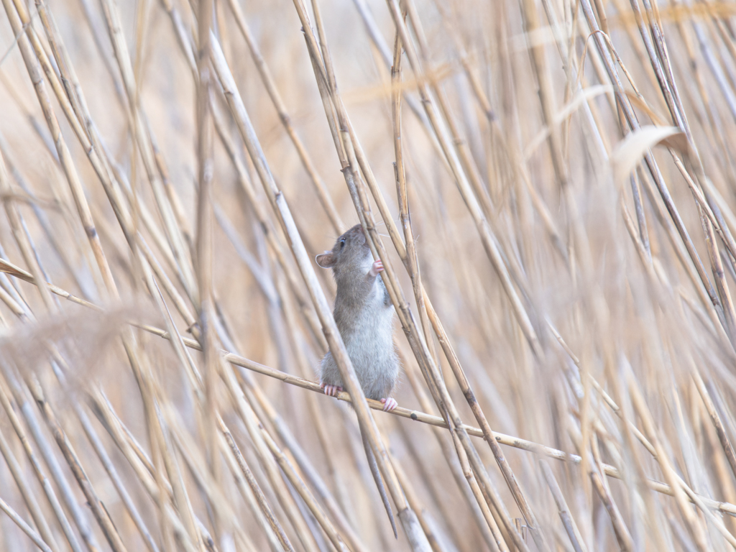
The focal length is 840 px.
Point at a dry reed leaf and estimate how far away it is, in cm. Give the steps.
Position in the image: (641, 146)
Endpoints: (611, 165), (680, 129)
Span in pixels = √((680 − 611)² + (165 − 129)²) = 78 px
Physical span ≈ 7.5 cm
Distance from the camera = focal length × physical span / span in pixels = 840 × 7.5 / 78 = 80.8 cm
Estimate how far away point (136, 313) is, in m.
0.80
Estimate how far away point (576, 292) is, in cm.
78.5
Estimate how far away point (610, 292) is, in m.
0.81
